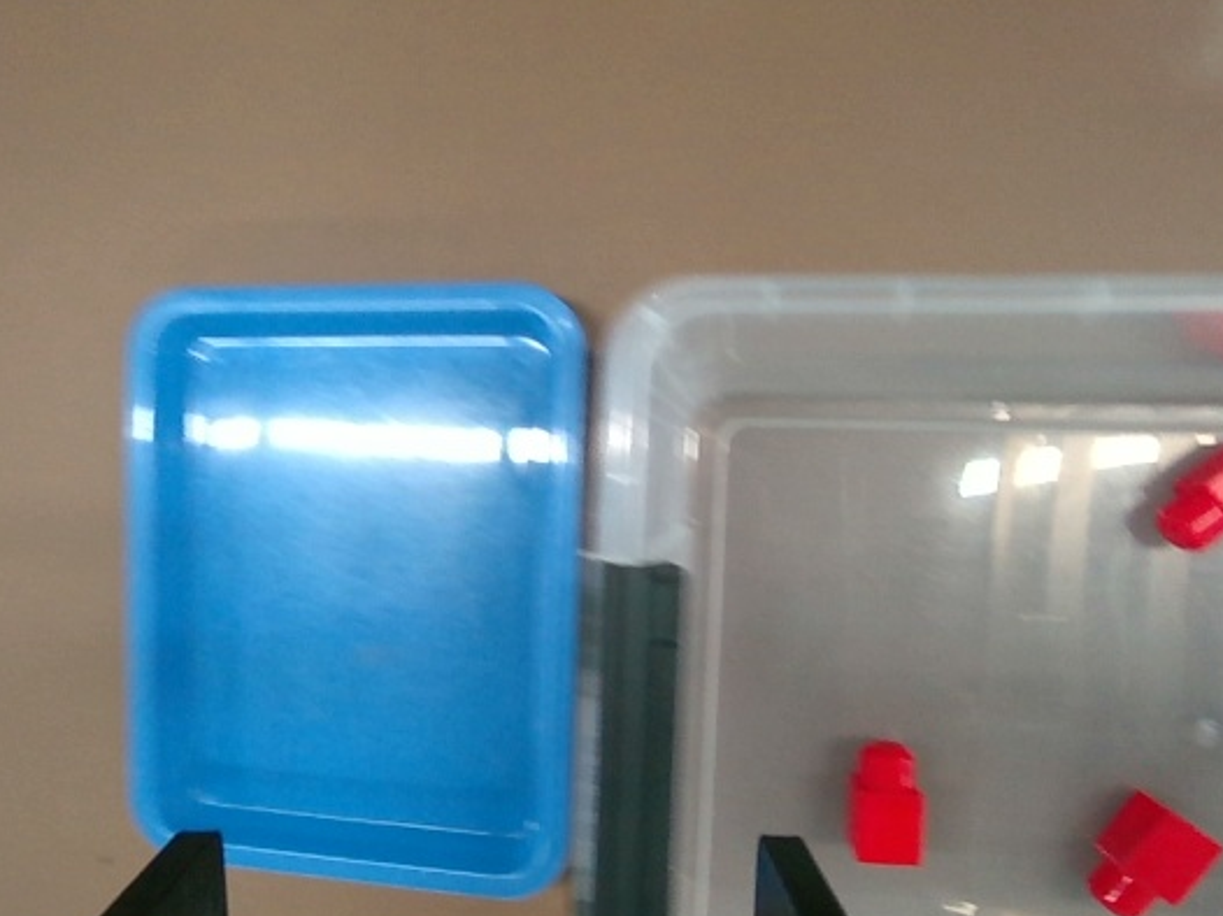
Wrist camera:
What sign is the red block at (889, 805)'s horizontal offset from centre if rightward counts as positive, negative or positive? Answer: Positive
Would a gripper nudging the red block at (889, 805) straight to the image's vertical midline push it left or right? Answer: Left
